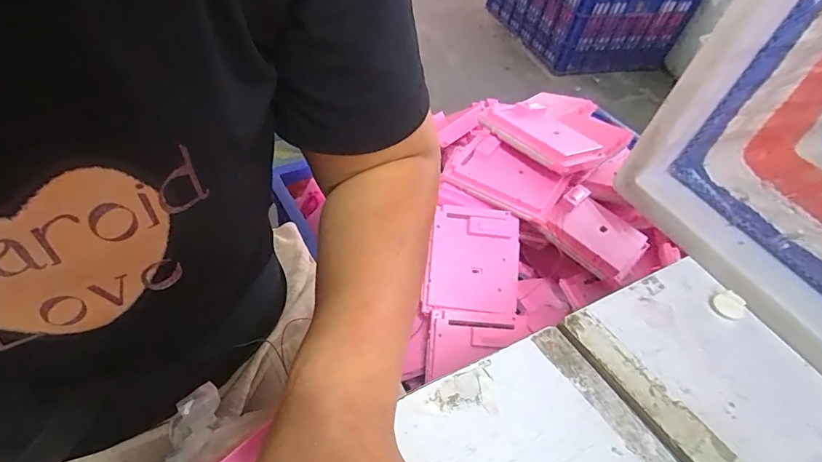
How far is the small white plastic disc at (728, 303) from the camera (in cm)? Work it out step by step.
Endpoints: (712, 295), (744, 316)
Physical span ≈ 3.1 cm
Span in pixels = √((744 − 712)² + (316 − 295)²) = 38 px
Focal length ≈ 460 px
Depth = focal length × physical span / span in pixels = 460 × 3.1 / 38 = 37.5 cm
